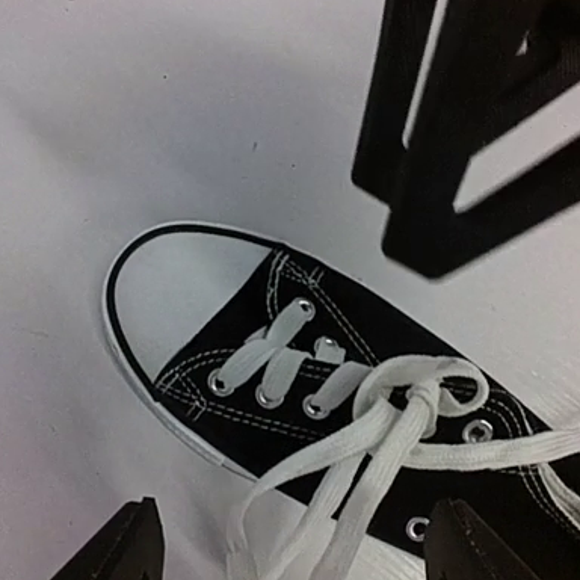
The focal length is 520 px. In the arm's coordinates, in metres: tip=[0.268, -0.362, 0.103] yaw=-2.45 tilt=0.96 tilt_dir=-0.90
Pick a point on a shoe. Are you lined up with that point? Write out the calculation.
Shoe: pixel (269, 360)
Going straight down, the gripper lands at: (297, 526)
Error right in the image ≈ -0.009 m
Error up in the image ≈ 0.053 m
Image right, in the arm's axes = (cos(yaw), sin(yaw)) = (cos(-2.45), sin(-2.45)) = (-0.770, -0.638)
Image up, in the arm's axes = (-sin(yaw), cos(yaw)) = (0.638, -0.770)
Move = error right · image right + error up · image up = -0.009 · (-0.770, -0.638) + 0.053 · (0.638, -0.770) = (0.041, -0.035) m
Target = tip + move = (0.268, -0.362) + (0.041, -0.035) = (0.309, -0.397) m
Distance to move = √(0.041² + (-0.035)²) = 0.054 m
Lined up (within 0.02 m)? 0.054 ≥ 0.02, so no
